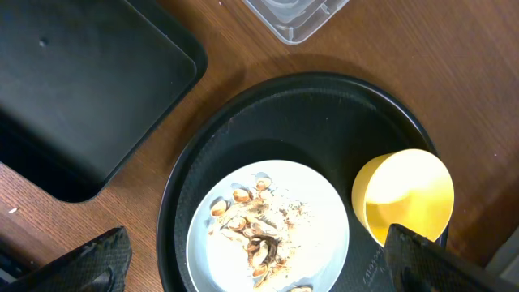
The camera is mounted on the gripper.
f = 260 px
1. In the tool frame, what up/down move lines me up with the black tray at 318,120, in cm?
Down by 3.9 centimeters
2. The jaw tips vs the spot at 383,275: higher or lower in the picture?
Higher
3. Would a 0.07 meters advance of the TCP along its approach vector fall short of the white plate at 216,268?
Yes
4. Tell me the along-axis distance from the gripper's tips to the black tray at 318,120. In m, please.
About 0.228 meters
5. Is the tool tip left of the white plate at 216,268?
No
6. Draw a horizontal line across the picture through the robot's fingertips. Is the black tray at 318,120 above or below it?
Above
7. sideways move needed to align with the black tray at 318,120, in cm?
Right by 7.0 centimeters
